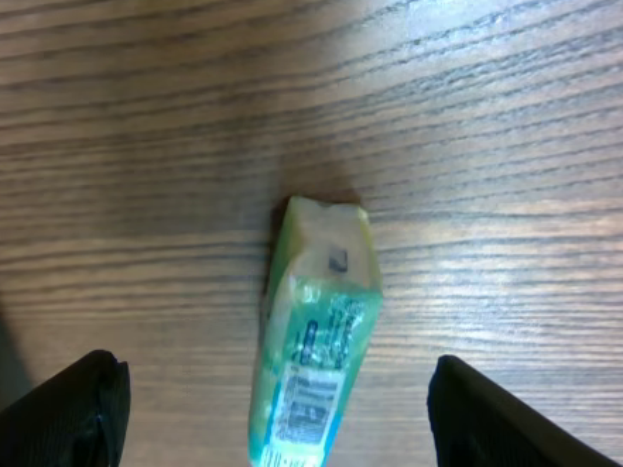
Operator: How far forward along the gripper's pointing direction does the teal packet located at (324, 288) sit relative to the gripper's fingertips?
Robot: 2.3 cm in the pointing direction.
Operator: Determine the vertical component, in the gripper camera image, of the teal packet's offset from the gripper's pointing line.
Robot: Offset is 0.6 cm up.
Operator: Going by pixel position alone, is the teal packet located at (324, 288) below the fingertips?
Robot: No.
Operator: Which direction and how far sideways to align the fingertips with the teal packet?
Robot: 1.4 cm to the right, more or less.
